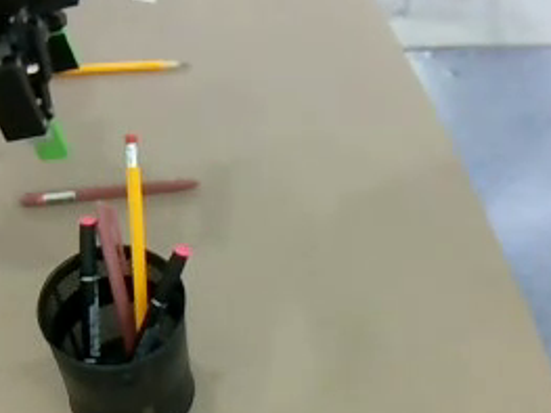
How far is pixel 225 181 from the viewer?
0.604 m

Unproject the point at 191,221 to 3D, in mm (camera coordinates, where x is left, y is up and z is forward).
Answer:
(63, -11, 576)

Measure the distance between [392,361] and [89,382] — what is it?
0.208m

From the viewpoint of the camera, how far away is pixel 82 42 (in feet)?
2.394

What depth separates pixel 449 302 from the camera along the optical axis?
0.535 m

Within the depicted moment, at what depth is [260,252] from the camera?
0.557m

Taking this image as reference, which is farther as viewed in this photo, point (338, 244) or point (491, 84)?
point (491, 84)

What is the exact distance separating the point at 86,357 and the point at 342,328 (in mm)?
179

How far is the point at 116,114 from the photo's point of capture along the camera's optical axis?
65.6 centimetres

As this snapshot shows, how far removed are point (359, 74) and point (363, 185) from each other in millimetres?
146

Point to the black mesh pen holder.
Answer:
(118,351)

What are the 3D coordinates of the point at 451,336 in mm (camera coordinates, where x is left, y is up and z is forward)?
(-123, -88, 515)

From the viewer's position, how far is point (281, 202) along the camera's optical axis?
1.944 feet

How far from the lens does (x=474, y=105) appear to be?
2144 mm

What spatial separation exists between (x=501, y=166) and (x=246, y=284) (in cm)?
159.1

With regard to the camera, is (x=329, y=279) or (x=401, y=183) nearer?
(x=329, y=279)

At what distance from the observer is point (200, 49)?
0.724 m

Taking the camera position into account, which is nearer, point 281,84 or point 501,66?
point 281,84
